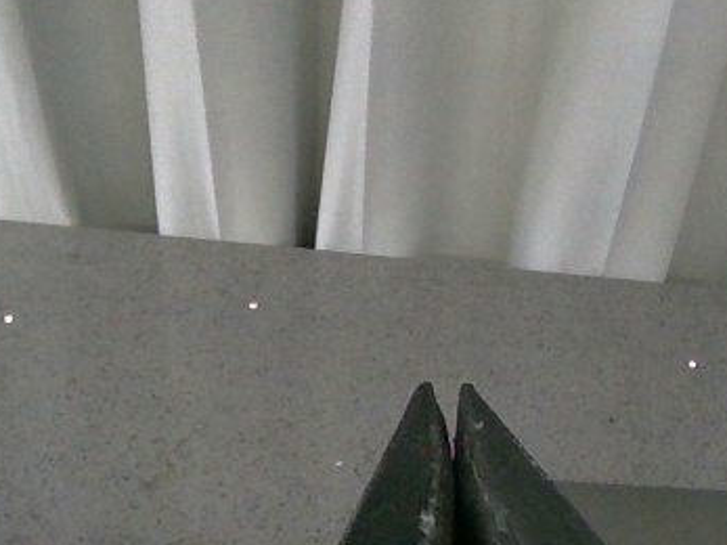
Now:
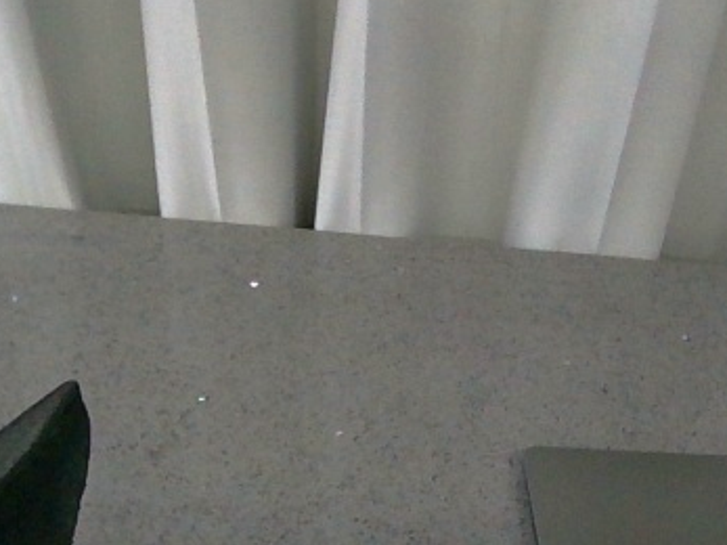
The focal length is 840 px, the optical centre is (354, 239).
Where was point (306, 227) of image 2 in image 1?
[307, 246]
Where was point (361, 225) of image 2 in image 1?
[362, 244]
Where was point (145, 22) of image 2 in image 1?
[144, 37]
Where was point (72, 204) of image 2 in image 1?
[68, 220]
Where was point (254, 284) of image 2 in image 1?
[253, 305]
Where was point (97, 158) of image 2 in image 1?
[94, 173]
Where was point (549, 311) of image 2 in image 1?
[555, 335]
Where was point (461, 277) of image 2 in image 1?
[465, 299]
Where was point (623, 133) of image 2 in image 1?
[631, 154]
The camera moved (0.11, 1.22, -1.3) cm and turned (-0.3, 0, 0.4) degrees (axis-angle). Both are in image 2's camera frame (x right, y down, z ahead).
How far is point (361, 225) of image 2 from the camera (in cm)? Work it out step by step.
In image 1: (362, 244)
Lens distortion: small
Without the rotation = (362, 244) rotated by (0.3, 0, -0.4) degrees = (362, 240)
Shift in y = 240 - 225 = 15 px
Pixels from centre = 240 - 239 = 1 px
Depth = (focal length · move down - pixels from centre · move ahead) / shift = (840 · 1.22 - 1 · (-1.3)) / 15 = (1024.8 - (-1.3)) / 15 = 1026.1 / 15 = 68.4 cm
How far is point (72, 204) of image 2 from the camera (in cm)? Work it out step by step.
In image 1: (68, 220)
Lens distortion: small
Without the rotation = (68, 220) rotated by (0.3, 0, -0.4) degrees = (68, 218)
Shift in y = 218 - 204 = 14 px
Pixels from centre = 218 - 239 = -21 px
Depth = (focal length · move down - pixels from centre · move ahead) / shift = (840 · 1.22 - (-21) · (-1.3)) / 14 = (1024.8 - 27.3) / 14 = 997.5 / 14 = 71.2 cm
